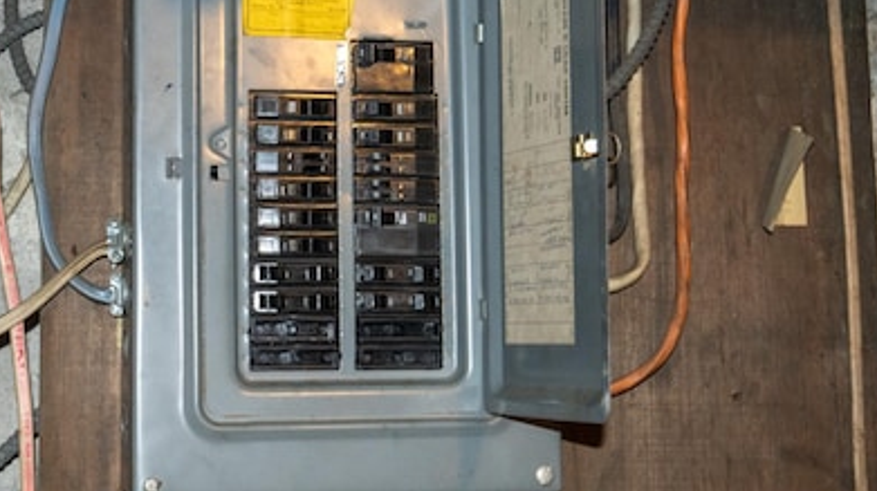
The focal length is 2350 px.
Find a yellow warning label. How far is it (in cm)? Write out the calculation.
Position in the image: (297, 1)
Opposite edges: (243, 1), (351, 3)
Size in the image = √((351 - 243)² + (3 - 1)²) = 108 px
Physical size ≈ 9.0 cm
Distance = focal length × physical size / size in the image = 2350 × 9.0 / 108 = 195.8 cm
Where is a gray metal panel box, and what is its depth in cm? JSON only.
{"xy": [359, 178], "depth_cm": 194.7}
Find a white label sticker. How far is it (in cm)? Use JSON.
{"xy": [537, 160], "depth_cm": 187.9}
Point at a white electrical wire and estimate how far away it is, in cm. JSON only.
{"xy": [635, 81], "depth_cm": 210.0}
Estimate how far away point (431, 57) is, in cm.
197.4
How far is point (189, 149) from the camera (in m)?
1.933
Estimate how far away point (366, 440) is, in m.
1.934
